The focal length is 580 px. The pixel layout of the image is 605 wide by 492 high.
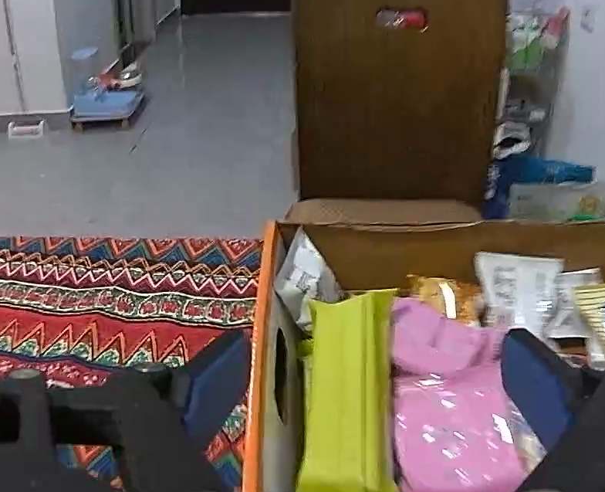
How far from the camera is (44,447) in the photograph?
76 mm

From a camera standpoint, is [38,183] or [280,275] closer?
[280,275]

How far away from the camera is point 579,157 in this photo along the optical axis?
5.359ft

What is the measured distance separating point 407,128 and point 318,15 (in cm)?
26.1

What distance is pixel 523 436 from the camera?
0.28 m

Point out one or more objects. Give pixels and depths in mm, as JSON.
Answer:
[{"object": "lime-green packet", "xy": [346, 402], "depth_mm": 280}]

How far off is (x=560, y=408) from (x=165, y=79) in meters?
3.20

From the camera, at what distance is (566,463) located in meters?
0.07

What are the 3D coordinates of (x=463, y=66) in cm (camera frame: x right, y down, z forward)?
(28.2, -31.9, 96.3)

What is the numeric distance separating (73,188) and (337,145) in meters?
1.41

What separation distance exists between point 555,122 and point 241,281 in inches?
66.43

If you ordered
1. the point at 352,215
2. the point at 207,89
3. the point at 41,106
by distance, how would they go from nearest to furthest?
1. the point at 352,215
2. the point at 41,106
3. the point at 207,89

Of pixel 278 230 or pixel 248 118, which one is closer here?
pixel 278 230

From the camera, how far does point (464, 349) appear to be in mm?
337

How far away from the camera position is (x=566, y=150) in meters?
1.73

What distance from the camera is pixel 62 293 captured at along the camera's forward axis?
44.3 centimetres

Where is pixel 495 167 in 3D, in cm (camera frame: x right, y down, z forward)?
(59.4, -24.0, 170.0)

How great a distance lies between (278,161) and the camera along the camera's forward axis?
227.4 cm
